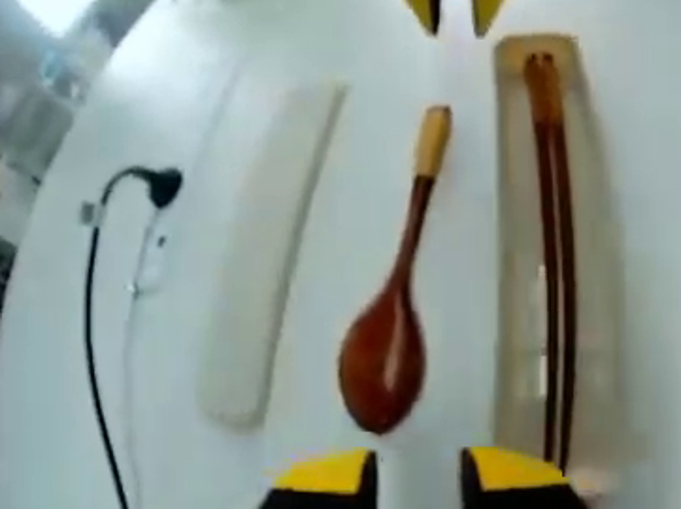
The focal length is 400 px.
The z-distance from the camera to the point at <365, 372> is 168 mm.
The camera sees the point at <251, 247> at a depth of 246 mm.
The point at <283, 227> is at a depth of 240 mm.
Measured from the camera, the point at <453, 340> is 167 mm away.
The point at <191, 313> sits 253 mm from the camera.
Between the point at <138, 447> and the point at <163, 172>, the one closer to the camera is the point at <138, 447>.
